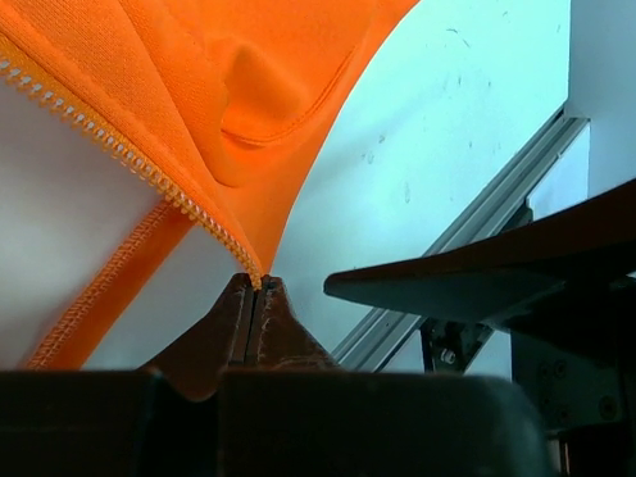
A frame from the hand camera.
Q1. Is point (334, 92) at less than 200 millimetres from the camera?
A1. No.

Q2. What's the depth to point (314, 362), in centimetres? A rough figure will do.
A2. 8 centimetres.

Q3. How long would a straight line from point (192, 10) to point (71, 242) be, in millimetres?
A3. 91 millimetres.

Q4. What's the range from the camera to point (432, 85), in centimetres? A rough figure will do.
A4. 34 centimetres.

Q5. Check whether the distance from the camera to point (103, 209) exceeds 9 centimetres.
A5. Yes.

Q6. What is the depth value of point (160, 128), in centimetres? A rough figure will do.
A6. 13 centimetres.

